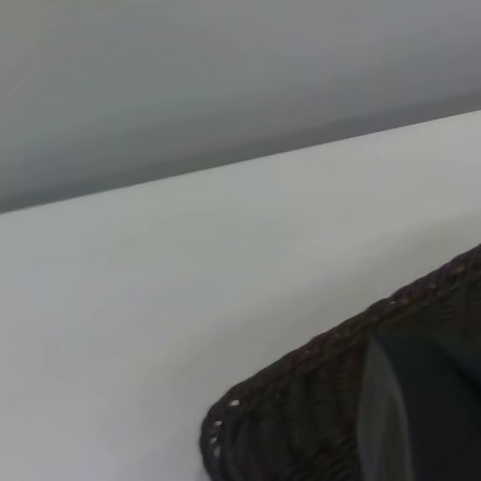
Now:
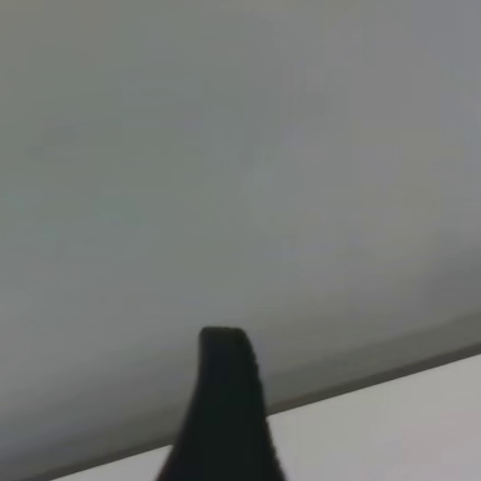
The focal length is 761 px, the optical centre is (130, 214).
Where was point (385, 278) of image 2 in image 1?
[290, 85]
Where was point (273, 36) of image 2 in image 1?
out of view
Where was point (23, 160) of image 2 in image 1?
out of view
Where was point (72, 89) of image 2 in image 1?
out of view
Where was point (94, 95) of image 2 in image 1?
out of view
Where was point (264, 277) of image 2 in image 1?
[207, 77]
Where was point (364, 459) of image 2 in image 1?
[258, 200]
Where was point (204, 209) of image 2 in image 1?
[171, 23]
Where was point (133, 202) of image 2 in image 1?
[123, 12]
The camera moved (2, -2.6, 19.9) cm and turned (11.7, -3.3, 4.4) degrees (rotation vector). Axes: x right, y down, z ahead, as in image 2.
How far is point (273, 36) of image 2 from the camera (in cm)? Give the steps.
Match in image 1: out of view, so can't triangulate
Depth ≈ 34.5 cm
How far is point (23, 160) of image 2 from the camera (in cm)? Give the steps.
Match in image 1: out of view, so can't triangulate
Depth ≈ 36.3 cm
